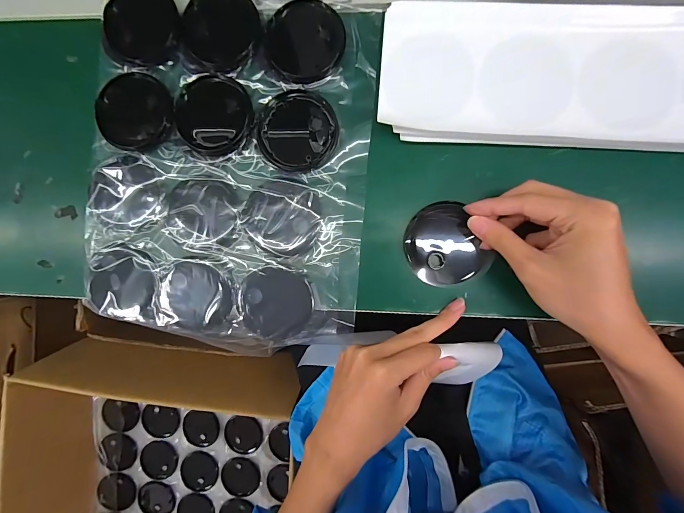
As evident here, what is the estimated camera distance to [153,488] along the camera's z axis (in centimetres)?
66.1

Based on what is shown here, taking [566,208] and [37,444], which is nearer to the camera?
[566,208]

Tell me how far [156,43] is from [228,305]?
27.6 centimetres

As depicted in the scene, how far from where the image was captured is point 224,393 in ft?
1.74

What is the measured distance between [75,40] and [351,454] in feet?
1.64

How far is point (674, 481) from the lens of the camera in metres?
0.27

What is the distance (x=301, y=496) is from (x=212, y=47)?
44.5cm

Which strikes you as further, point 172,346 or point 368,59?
point 172,346

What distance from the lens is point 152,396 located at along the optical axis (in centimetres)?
54.7

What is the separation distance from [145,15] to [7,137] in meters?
0.20

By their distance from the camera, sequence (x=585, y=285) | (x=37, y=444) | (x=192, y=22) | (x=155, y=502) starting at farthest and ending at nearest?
1. (x=155, y=502)
2. (x=37, y=444)
3. (x=192, y=22)
4. (x=585, y=285)

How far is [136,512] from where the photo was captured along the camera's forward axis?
66.2 centimetres

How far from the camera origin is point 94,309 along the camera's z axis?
1.087ft

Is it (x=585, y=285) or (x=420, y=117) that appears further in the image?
(x=420, y=117)

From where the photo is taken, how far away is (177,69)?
1.072 feet

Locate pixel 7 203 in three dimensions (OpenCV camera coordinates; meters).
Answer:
(-0.363, -0.058, 0.350)

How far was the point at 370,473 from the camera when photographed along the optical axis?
36.4cm

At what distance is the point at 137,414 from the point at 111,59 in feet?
2.09

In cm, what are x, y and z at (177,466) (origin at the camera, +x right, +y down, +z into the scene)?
(-33.6, 43.0, 65.8)

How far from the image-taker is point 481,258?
0.31 m

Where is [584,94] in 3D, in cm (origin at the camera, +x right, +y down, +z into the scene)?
(21.6, -14.5, 28.8)

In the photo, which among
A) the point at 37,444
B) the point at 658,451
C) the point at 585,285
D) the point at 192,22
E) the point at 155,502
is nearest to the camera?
the point at 585,285

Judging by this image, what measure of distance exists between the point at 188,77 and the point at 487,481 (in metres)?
0.51
